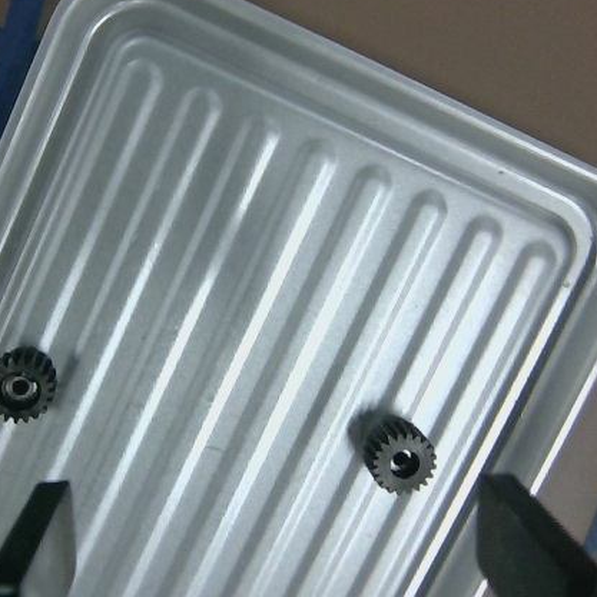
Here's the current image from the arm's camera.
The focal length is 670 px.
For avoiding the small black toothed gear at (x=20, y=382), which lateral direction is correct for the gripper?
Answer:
right
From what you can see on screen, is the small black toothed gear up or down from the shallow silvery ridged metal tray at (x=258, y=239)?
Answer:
down
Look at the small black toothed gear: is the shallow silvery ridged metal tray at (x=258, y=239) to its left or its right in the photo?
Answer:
right
